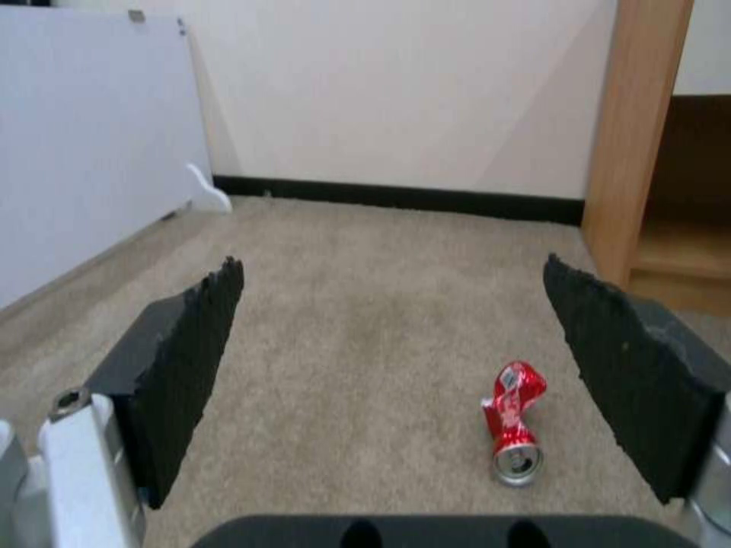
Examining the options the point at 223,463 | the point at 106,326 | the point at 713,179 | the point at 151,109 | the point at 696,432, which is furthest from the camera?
the point at 151,109

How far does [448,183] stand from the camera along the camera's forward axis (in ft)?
3.358

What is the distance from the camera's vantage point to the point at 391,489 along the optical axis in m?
0.430

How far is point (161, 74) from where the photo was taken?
1014 millimetres

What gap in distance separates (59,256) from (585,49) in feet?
3.967

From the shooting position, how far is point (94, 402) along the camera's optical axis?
69 millimetres

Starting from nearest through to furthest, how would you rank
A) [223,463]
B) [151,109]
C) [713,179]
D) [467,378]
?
[223,463] < [467,378] < [713,179] < [151,109]

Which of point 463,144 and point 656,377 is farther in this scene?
point 463,144

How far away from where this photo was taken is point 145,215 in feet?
3.276

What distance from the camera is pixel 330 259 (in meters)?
0.864

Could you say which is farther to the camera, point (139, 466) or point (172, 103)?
point (172, 103)

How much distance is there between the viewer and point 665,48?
1.821ft

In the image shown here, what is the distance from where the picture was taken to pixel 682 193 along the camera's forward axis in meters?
0.846

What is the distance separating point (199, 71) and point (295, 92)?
0.329 m

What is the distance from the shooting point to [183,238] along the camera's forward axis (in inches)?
38.82

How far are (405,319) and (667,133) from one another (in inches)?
26.85

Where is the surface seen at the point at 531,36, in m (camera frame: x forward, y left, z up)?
(0.846, -0.377, 0.409)

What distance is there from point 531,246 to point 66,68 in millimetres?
1070

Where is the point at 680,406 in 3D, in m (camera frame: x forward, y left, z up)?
(0.076, -0.065, -0.021)

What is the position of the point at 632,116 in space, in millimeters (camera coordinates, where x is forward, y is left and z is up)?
(657, -474, 211)

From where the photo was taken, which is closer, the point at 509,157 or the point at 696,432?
the point at 696,432

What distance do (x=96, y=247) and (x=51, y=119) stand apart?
0.223 metres

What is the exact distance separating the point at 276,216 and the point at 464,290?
1.943 ft
